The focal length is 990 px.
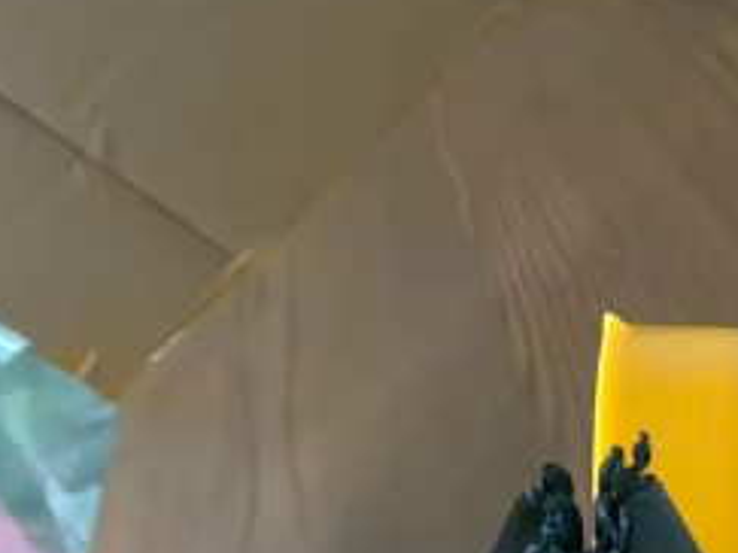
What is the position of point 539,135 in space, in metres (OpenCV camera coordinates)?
(0.128, -0.106, 0.727)

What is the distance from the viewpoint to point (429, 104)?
92.5cm

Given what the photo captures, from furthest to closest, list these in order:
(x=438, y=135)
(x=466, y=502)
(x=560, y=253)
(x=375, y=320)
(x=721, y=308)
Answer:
(x=438, y=135), (x=375, y=320), (x=560, y=253), (x=466, y=502), (x=721, y=308)

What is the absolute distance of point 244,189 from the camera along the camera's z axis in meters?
1.008

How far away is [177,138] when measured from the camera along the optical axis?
38.42 inches

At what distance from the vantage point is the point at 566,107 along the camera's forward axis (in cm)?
71.6

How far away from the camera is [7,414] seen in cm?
113.5

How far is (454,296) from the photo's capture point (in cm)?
68.5

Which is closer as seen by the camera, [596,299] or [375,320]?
[596,299]

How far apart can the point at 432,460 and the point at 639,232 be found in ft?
0.594

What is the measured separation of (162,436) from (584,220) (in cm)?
48.5

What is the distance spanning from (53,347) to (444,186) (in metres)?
0.499

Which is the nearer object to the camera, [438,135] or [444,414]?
[444,414]

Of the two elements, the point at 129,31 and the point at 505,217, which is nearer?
the point at 505,217

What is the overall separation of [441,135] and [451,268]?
0.627 feet

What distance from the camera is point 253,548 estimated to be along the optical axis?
696 mm

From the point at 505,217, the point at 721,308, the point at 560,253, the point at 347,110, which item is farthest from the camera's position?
the point at 347,110

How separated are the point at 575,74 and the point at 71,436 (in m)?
0.705

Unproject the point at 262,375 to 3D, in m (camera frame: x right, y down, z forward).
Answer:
(-0.082, 0.080, 0.852)

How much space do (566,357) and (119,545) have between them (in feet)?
1.574

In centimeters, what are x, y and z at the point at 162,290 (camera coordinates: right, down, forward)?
(-20.2, 1.2, 106.3)

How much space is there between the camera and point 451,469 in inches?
22.60

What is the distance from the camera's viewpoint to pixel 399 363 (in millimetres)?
691
